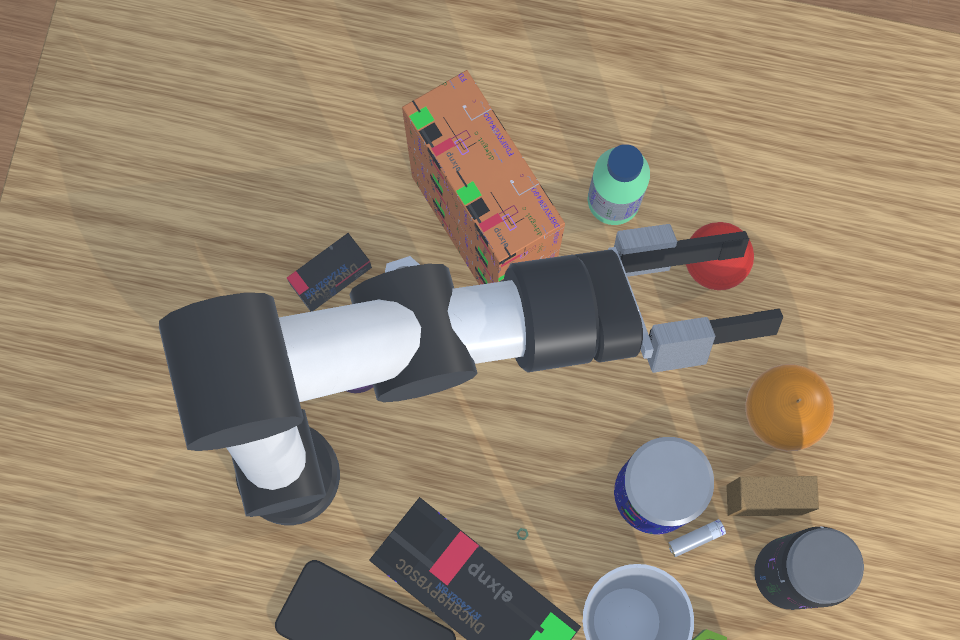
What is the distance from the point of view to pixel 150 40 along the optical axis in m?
1.455

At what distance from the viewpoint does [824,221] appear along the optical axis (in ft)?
4.657

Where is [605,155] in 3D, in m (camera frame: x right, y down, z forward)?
(0.110, -0.144, 1.338)

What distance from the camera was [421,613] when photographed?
1347mm

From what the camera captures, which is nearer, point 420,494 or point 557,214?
point 557,214

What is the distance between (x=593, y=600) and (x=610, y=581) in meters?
0.021

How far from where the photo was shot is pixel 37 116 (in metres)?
1.440

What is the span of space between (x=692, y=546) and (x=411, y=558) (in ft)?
1.010

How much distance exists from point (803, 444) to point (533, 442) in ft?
0.780

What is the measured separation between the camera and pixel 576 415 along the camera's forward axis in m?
1.382

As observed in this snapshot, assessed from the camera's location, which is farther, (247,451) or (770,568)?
(770,568)

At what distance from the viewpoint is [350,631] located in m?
1.335

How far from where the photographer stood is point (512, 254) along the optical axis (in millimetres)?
1213

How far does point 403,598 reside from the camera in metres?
1.349

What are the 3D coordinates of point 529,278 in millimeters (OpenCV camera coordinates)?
(32, -27, 997)

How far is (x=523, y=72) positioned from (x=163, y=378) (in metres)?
0.440

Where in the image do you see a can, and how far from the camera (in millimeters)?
(664, 485), 1260 millimeters

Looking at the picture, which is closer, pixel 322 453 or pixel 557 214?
pixel 557 214
